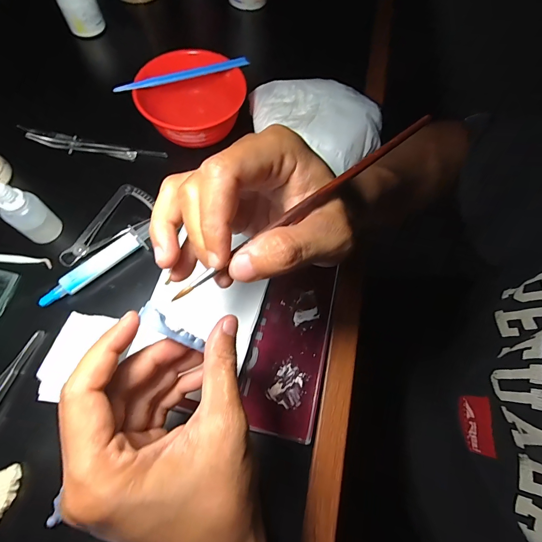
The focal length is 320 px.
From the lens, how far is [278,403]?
25.3 cm

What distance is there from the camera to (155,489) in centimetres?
14.4

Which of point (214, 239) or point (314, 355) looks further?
point (314, 355)

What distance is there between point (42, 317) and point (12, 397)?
6.4 cm

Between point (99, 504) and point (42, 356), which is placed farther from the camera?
point (42, 356)

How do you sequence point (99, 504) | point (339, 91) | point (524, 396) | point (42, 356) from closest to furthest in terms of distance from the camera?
point (99, 504), point (524, 396), point (42, 356), point (339, 91)

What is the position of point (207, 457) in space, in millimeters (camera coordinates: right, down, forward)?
(-31, 90, 157)

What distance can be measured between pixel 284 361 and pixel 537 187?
0.901 ft

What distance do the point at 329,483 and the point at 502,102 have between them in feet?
2.822

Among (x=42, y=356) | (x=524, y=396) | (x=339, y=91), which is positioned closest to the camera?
(x=524, y=396)

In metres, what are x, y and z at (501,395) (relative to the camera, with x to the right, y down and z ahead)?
(0.185, 0.100, 0.260)

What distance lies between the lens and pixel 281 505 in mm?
269

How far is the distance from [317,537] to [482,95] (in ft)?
2.870

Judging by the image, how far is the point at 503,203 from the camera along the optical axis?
30.9 cm

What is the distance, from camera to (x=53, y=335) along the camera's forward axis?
273 millimetres

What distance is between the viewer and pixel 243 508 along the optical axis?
15.8cm

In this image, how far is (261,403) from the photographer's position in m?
0.254

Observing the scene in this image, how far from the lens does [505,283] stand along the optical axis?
1.079 feet

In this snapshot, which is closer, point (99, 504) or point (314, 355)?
point (99, 504)

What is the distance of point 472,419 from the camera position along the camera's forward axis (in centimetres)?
30.0

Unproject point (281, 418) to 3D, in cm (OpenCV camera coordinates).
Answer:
(0.8, 11.5, 25.1)

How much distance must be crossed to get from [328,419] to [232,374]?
0.117 metres

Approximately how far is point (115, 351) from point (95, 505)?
0.208ft
